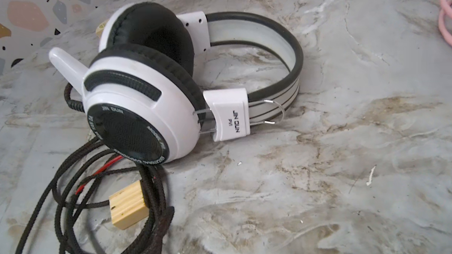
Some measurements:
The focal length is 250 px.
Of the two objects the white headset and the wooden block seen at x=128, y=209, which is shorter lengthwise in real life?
wooden block

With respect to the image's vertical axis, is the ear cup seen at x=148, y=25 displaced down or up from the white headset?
up

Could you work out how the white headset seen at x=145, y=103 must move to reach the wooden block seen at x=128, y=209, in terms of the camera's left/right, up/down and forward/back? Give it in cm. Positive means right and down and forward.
-3.0, +7.7, +3.5

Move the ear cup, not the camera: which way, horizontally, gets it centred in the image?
right

